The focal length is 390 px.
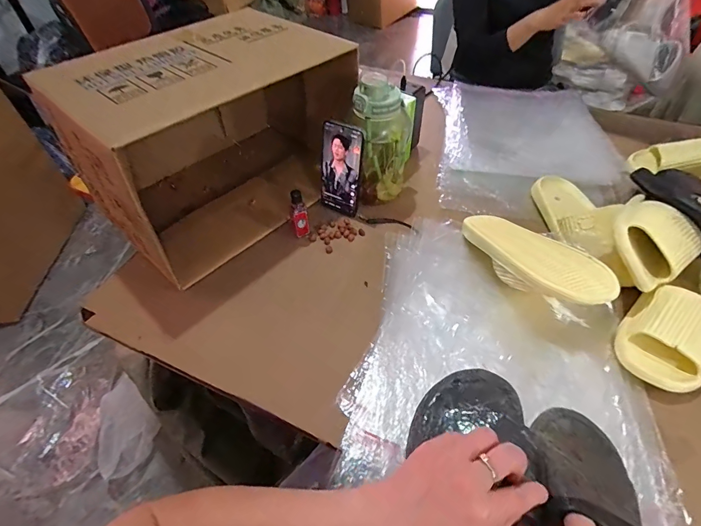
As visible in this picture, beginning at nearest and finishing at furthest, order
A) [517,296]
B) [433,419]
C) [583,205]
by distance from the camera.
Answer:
[433,419] → [517,296] → [583,205]

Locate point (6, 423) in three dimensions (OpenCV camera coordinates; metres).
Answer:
(-1.079, 0.503, 1.228)

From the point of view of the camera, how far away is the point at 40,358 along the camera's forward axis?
1324 mm

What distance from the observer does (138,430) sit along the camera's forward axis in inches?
43.92

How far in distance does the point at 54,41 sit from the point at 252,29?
1.25 m

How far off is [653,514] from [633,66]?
38.10 inches

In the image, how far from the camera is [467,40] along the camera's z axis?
112.2 cm

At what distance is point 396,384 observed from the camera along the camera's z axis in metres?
0.48

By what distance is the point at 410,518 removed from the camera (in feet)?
0.96

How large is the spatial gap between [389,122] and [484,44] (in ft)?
2.34

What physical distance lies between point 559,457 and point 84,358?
149.7 centimetres

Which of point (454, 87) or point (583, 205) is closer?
point (583, 205)

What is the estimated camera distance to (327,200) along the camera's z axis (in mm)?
698

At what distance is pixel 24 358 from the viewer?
4.479 ft

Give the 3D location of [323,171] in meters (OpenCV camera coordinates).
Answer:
(-0.046, -0.158, 0.661)

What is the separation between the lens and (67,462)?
3.622 ft

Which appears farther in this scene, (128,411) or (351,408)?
(128,411)

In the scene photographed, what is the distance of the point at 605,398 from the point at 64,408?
1.43 metres

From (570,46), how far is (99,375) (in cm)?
265.8

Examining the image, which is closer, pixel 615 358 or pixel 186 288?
pixel 615 358

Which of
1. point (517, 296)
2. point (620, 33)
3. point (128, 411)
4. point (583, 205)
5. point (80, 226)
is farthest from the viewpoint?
point (80, 226)

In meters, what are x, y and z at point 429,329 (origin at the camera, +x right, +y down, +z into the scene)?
(0.107, 0.088, 0.520)

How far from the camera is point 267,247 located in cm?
64.2
